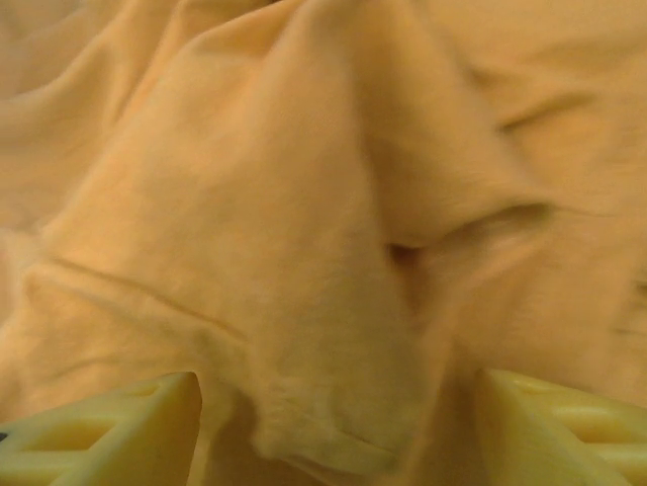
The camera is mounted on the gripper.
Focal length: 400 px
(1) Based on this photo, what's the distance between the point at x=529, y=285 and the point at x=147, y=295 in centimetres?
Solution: Around 9.7 cm
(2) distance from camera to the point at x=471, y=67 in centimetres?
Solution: Around 11.0 cm
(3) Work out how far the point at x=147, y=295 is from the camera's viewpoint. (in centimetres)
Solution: Around 10.0 cm
